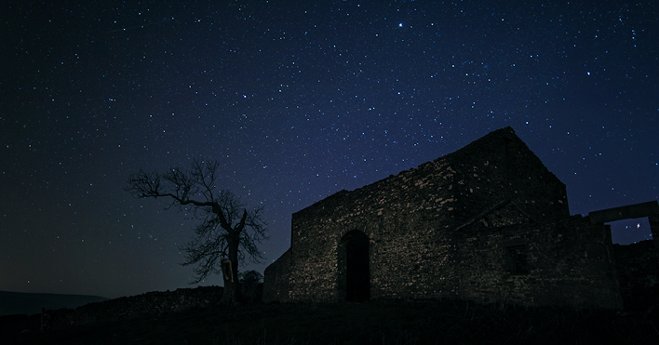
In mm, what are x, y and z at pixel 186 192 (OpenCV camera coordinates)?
(-7286, 1002, 18543)

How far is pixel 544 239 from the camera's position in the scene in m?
9.05

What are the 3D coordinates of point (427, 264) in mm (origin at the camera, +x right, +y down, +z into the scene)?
(3133, 2942, 11585)

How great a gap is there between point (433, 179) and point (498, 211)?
230 cm

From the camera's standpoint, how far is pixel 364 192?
49.1 feet

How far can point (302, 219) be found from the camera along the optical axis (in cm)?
1838

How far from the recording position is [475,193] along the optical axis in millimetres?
12088

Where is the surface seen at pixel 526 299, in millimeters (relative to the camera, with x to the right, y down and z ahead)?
(4917, 3186, 9067)

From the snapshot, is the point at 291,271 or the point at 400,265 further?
the point at 291,271

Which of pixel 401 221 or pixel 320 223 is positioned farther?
pixel 320 223

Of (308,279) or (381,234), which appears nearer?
(381,234)

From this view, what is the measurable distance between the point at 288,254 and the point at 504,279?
1172 cm

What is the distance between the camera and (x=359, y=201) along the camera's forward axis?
15015mm

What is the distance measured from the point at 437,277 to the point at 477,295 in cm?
135

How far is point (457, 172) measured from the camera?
38.6 ft

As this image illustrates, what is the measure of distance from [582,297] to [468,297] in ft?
9.16

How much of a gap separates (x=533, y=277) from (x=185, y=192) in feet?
51.5

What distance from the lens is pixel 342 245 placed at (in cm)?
1575

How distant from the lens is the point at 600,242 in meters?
8.15

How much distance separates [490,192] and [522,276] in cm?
389

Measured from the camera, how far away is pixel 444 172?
11878 millimetres

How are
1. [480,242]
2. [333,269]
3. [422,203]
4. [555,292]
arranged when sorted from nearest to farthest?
[555,292]
[480,242]
[422,203]
[333,269]

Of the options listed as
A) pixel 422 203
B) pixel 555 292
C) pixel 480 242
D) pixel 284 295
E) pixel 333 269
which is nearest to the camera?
pixel 555 292
